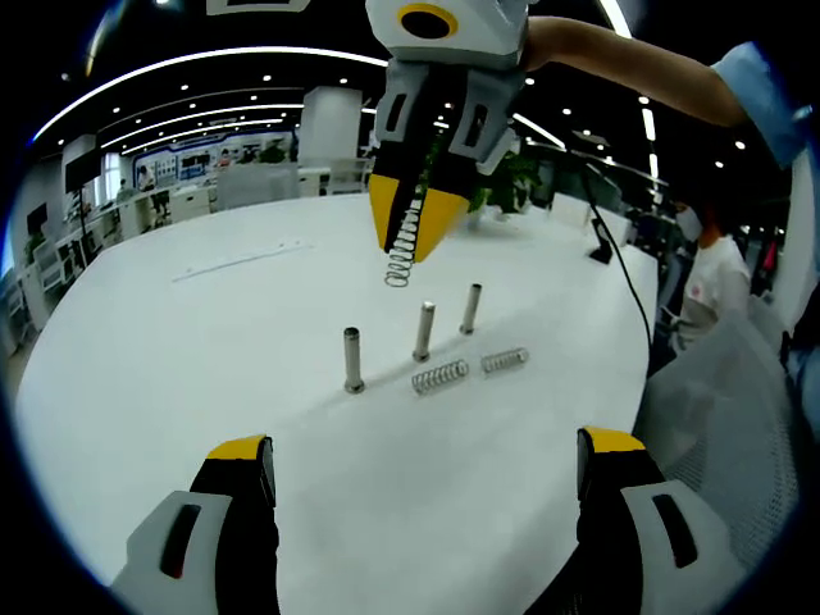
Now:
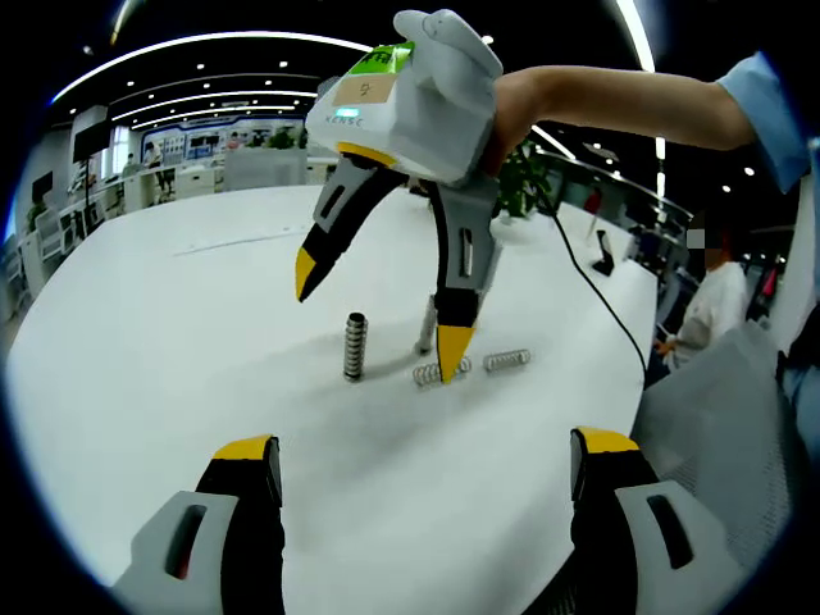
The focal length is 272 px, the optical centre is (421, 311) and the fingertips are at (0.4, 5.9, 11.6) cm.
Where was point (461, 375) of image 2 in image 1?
[459, 379]
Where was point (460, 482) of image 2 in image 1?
[464, 484]
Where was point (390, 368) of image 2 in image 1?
[389, 377]
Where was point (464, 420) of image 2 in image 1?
[466, 424]
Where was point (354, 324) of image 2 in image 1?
[350, 338]
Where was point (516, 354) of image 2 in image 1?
[514, 353]
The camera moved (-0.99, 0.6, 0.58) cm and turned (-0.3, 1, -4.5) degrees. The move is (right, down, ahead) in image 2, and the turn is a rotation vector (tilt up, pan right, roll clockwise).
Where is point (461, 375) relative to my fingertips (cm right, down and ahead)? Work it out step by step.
In image 1: (459, 379)
Lens distortion: small
Corrected for the turn = (459, 379) rotated by (0.3, -1, 4.5) degrees = (449, 380)
Shift in x = 449 - 461 = -12 px
Pixels from centre = 449 - 421 = 28 px
Depth = (focal length * move right - pixels from centre * move ahead) / shift = (272 * (-0.99) - 28 * 0.58) / (-12) = (-269.28 - 16.24) / (-12) = -285.52 / (-12) = 23.8 cm
Right of the camera = (x - centre x) * depth / focal length = (461 - 421) * 23.8 / 272 = 3.5 cm
Down from the camera = (y - centre y) * depth / focal length = (375 - 311) * 23.8 / 272 = 5.6 cm
Offset = (right, down, depth) - fingertips = (3.5, 5.6, 23.8) - (0.4, 5.9, 11.6) = (3.1, -0.3, 12.2) cm
Between the fingers? no
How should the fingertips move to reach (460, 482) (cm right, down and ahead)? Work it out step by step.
In image 1: (464, 484)
Lens distortion: too large to triangulate
Estimated depth: about 15.4 cm
Right of the camera: about 2.6 cm
Down from the camera: about 11.4 cm
Offset = (right, down, depth) - fingertips = (2.6, 11.4, 15.4) - (0.4, 5.9, 11.6) = (2.2, 5.5, 3.8) cm
Between the fingers? no
